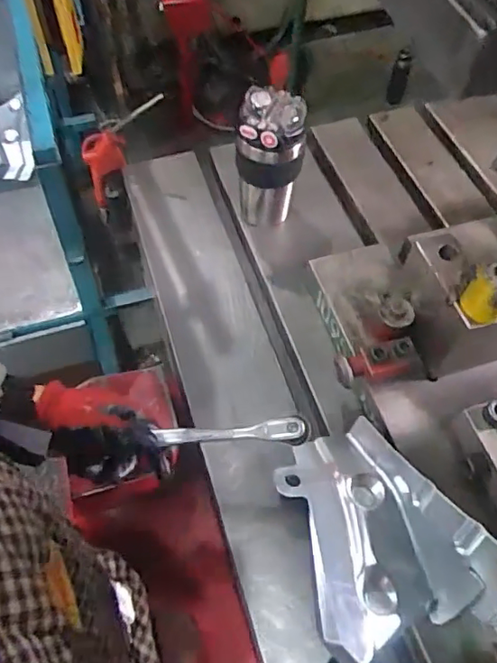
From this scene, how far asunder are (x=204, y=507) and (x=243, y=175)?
394mm

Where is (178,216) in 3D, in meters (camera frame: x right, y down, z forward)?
(-0.097, -0.159, 0.736)

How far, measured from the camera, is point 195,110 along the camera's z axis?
2064 millimetres

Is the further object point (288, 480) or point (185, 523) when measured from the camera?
point (185, 523)

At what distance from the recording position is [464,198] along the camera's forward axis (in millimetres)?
757

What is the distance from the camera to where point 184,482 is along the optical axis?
0.615 metres

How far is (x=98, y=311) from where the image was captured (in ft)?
3.355

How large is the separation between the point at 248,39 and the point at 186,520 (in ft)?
6.516

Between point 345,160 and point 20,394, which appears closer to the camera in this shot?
point 20,394

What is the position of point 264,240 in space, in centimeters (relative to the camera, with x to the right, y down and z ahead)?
(2.2, -12.5, 73.8)

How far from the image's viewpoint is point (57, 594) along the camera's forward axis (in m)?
0.286

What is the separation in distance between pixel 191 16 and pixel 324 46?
790mm

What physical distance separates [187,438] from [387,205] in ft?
1.475

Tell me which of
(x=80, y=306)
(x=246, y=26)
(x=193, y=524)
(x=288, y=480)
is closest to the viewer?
(x=288, y=480)

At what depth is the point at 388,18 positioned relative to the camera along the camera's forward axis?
196.7 cm

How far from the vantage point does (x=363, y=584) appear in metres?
0.486

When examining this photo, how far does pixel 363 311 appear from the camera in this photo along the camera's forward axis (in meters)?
0.642

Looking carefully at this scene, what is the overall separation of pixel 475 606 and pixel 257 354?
1.054ft

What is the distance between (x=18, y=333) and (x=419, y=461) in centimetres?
76.7

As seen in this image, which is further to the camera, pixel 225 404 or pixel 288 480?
pixel 225 404

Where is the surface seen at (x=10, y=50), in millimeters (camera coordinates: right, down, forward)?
(-471, -555, 1025)

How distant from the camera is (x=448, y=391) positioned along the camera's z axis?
1.957 ft

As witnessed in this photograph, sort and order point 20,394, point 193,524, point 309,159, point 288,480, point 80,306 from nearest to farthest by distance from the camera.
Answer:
1. point 20,394
2. point 288,480
3. point 193,524
4. point 309,159
5. point 80,306
